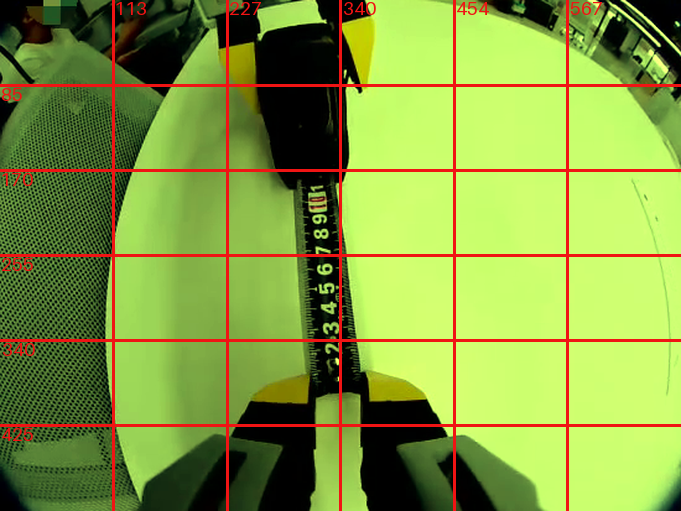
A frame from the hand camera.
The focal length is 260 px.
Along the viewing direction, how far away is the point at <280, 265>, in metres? Approx. 0.145 meters.
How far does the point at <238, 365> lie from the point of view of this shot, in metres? Approx. 0.128 meters.
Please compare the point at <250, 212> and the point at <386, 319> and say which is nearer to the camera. The point at <386, 319>.
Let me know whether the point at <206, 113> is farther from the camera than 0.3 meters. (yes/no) No.
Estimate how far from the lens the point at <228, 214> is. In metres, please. Approx. 0.157 meters.
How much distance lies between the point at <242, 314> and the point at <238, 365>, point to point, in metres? Approx. 0.029 meters.
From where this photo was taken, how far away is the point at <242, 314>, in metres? Approx. 0.137 meters.
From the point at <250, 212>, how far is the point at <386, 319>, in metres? Approx. 0.104 meters.
